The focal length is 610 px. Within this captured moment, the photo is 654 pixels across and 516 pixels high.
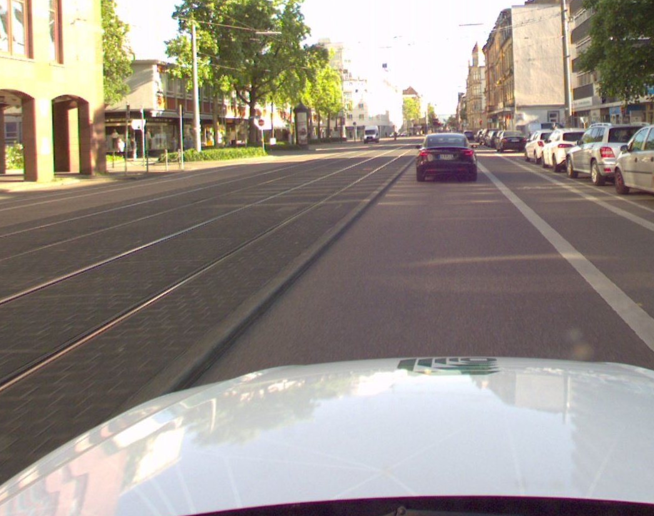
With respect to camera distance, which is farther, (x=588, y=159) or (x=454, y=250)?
(x=588, y=159)

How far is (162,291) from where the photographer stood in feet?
22.4

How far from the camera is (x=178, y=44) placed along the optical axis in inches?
1949

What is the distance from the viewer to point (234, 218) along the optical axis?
468 inches

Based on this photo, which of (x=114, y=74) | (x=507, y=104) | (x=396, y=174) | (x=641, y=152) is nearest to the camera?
(x=641, y=152)

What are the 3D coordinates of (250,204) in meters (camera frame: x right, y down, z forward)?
(-1.59, -1.23, 14.15)

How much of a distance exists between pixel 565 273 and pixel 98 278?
17.4 ft

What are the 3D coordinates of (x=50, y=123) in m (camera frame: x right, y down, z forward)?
(-11.25, -5.75, 27.36)

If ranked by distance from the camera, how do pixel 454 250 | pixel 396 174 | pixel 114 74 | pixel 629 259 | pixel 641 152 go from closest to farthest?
pixel 629 259 → pixel 454 250 → pixel 641 152 → pixel 396 174 → pixel 114 74

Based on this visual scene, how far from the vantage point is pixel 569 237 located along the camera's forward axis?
824 cm

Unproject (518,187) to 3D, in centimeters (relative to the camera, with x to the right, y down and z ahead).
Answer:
(500, -174, 1512)

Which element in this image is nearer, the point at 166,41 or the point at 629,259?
the point at 629,259

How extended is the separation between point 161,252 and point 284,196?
21.6ft

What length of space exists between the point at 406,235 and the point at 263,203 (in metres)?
5.52

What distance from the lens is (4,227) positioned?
1417 cm

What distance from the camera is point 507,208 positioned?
11.3 m

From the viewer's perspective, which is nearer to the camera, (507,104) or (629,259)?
(629,259)

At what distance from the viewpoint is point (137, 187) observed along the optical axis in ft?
77.7

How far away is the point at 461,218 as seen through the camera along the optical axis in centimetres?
1058

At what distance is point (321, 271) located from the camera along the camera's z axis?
23.7 feet

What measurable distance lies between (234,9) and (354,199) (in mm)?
45921

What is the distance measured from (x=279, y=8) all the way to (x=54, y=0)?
36.3 meters

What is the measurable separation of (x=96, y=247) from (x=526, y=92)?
6422 centimetres
